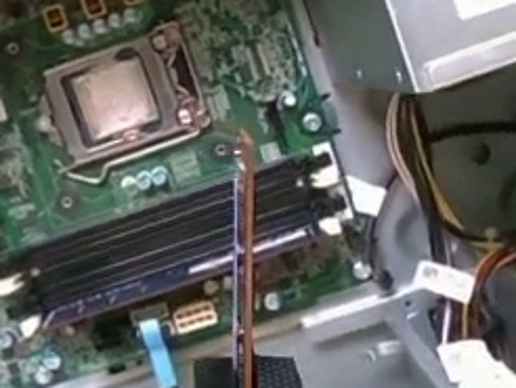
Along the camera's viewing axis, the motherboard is 38 cm out.
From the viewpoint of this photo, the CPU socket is 38 cm away.
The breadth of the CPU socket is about 7 cm.
